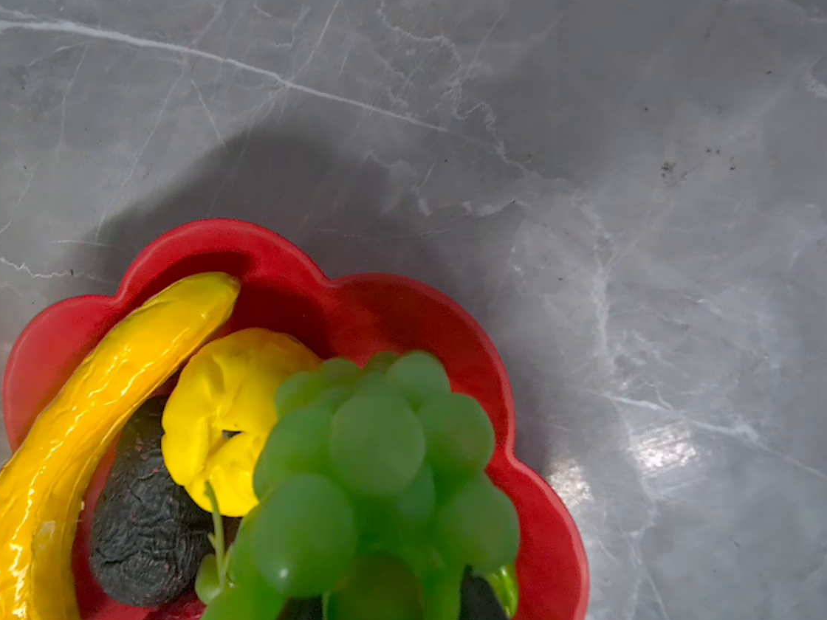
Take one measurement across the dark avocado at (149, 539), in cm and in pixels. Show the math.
Real span ≈ 6.5 cm
Endpoints: (115, 454), (173, 599)
Span in pixels = √((173 - 115)² + (599 - 454)²) = 156 px
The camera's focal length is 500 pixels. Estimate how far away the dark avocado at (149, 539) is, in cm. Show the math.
Depth = focal length × real span / span in pixels = 500 × 6.5 / 156 = 20.8 cm
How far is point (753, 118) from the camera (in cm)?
18.8
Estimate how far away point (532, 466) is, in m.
0.22
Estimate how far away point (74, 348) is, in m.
0.21
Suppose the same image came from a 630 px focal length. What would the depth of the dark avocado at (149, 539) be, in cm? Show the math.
Depth = focal length × real span / span in pixels = 630 × 6.5 / 156 = 26.2 cm
